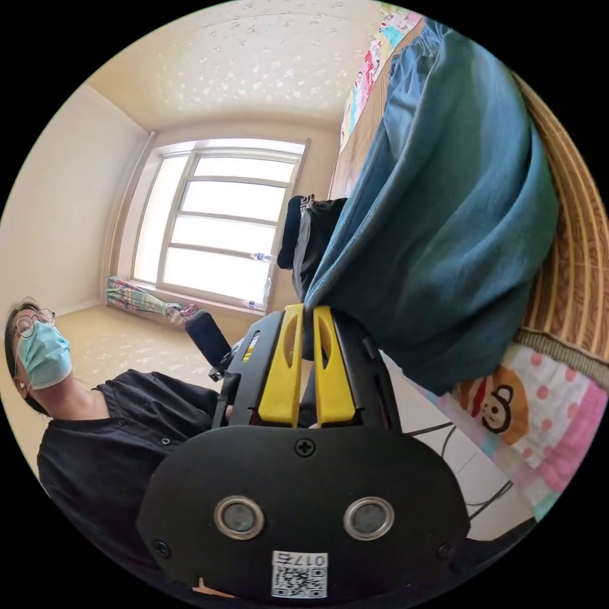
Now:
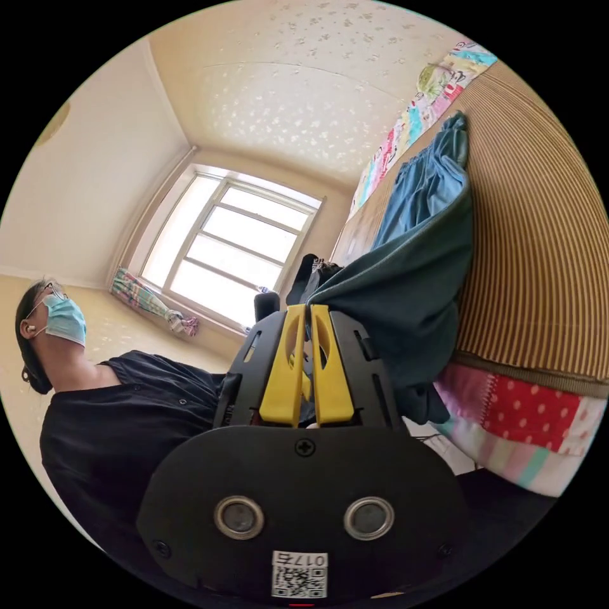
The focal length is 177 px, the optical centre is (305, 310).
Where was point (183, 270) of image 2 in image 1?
[171, 258]
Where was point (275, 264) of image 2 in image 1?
[267, 225]
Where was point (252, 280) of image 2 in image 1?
[246, 249]
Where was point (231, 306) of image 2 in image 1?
[228, 282]
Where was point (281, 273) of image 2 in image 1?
[276, 233]
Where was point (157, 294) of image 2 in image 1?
[151, 291]
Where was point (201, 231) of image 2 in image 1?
[180, 212]
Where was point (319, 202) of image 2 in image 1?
[302, 146]
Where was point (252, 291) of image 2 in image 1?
[248, 260]
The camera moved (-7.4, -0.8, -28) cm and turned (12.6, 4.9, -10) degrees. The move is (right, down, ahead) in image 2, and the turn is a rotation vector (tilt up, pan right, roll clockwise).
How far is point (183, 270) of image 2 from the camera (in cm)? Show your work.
Match in image 1: (171, 258)
Lens distortion: too large to triangulate
Depth by eye ≈ 224.5 cm
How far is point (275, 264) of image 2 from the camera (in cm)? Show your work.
Match in image 1: (267, 225)
Lens distortion: too large to triangulate
Depth by eye ≈ 235.9 cm
